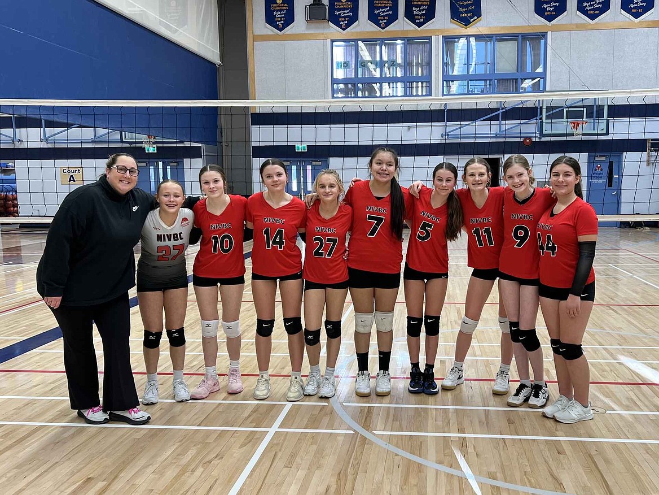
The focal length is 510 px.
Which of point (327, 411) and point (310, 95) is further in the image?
point (310, 95)

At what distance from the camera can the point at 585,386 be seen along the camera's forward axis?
2953 mm

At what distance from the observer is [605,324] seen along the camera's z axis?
5137 mm

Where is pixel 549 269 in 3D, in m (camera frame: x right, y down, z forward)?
(1.23, 0.12, 2.86)

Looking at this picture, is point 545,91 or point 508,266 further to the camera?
point 545,91

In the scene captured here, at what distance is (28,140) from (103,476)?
14.0m

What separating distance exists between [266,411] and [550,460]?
1633 millimetres

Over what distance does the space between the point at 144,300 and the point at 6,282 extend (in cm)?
580

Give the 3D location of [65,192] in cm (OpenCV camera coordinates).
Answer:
(-753, -155, 1462)

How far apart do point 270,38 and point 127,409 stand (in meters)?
13.3

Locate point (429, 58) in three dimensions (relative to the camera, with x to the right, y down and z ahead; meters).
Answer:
(2.76, -5.21, 14.17)

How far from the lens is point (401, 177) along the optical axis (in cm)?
1385

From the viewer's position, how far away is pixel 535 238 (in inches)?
120

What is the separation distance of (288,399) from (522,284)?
5.36 feet

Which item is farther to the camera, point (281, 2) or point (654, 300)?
point (281, 2)

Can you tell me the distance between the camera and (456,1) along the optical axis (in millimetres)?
13852

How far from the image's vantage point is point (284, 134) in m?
13.9

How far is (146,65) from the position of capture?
10820 millimetres

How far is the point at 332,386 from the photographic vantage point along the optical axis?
3396 millimetres

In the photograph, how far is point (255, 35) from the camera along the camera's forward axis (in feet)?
47.4

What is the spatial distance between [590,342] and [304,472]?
3188mm

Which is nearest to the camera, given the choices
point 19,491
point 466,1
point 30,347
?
point 19,491

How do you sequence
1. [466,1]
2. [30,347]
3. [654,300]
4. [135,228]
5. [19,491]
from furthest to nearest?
[466,1] → [654,300] → [30,347] → [135,228] → [19,491]
